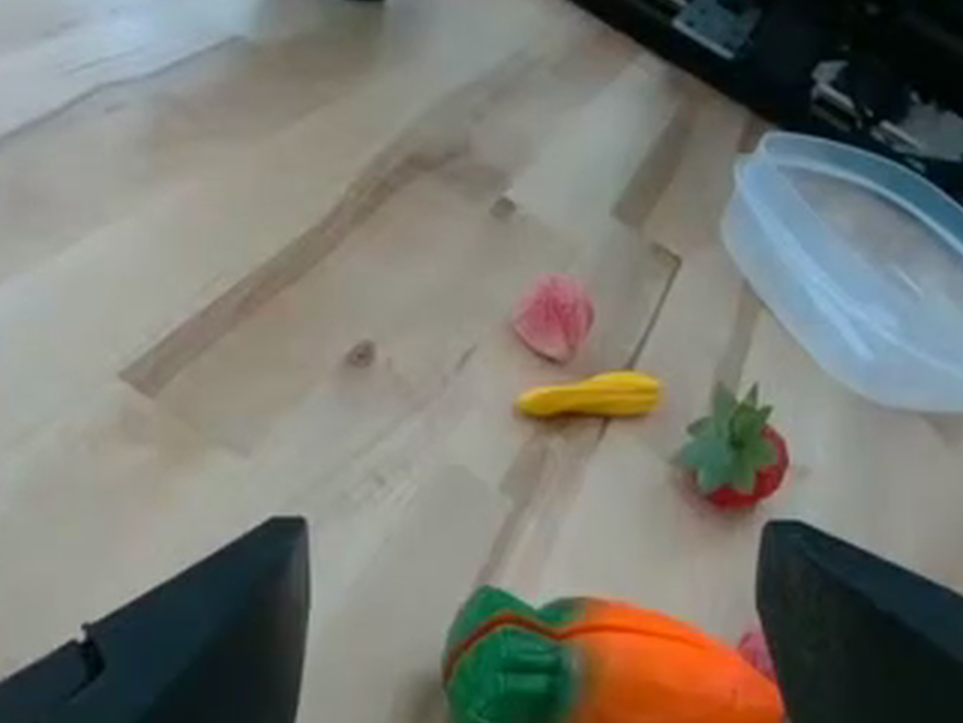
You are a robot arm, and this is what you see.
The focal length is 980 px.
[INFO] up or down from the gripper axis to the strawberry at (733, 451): down
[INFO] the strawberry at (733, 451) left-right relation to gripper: right
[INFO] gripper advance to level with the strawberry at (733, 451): 0.210 metres
